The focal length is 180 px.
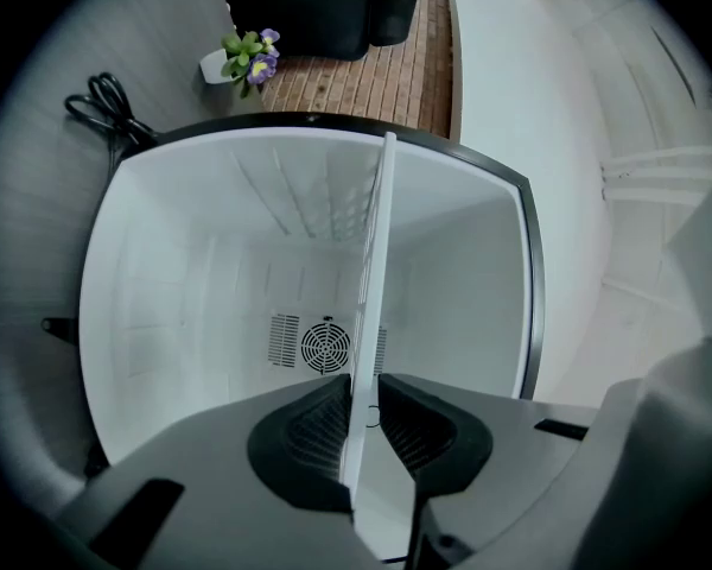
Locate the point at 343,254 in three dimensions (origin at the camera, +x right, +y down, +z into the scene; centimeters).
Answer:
(-2.1, -5.2, 30.2)

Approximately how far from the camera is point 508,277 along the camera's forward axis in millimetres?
112

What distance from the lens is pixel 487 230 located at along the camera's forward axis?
0.133m

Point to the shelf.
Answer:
[376, 260]

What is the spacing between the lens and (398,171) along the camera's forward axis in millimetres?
124

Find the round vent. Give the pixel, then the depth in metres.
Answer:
[325, 344], 0.275 metres

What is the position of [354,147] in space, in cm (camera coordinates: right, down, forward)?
(-0.2, -9.6, 10.8)

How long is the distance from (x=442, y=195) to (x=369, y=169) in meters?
0.069

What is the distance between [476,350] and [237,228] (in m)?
0.351

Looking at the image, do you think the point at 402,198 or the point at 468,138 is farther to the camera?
the point at 468,138

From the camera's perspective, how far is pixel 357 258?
302 mm

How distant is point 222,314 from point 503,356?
0.386m

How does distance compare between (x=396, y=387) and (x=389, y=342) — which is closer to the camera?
(x=396, y=387)

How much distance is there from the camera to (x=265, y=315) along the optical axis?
28.2 cm

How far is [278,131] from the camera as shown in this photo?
9.9cm

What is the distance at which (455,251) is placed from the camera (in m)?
0.174

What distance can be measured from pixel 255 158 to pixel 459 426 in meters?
0.202

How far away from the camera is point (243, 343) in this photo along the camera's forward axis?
273 millimetres

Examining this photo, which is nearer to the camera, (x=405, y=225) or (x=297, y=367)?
(x=405, y=225)
